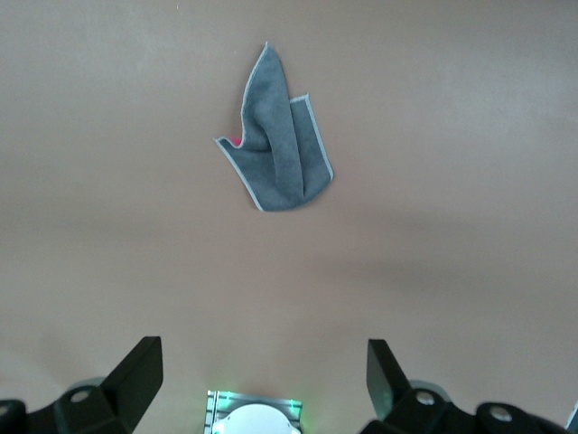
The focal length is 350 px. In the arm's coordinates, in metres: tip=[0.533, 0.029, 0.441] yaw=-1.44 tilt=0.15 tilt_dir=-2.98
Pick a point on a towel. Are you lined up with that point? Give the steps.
Towel: pixel (280, 160)
Spot straight below the gripper: (280, 186)
Gap right in the image ~ 0.000 m
Gap up in the image ~ 0.044 m
Image right, in the arm's axes = (cos(yaw), sin(yaw)) = (cos(-1.44), sin(-1.44)) = (0.130, -0.991)
Image up, in the arm's axes = (-sin(yaw), cos(yaw)) = (0.991, 0.130)
Move = gap right * image right + gap up * image up = 0.000 * (0.130, -0.991) + 0.044 * (0.991, 0.130) = (0.044, 0.006) m
New position = tip + move = (0.533, 0.029) + (0.044, 0.006) = (0.577, 0.035) m
Length of the move = sqrt(0.044**2 + 0.006**2) = 0.044 m
Lined up (within 0.02 m)? 0.044 >= 0.02, so no
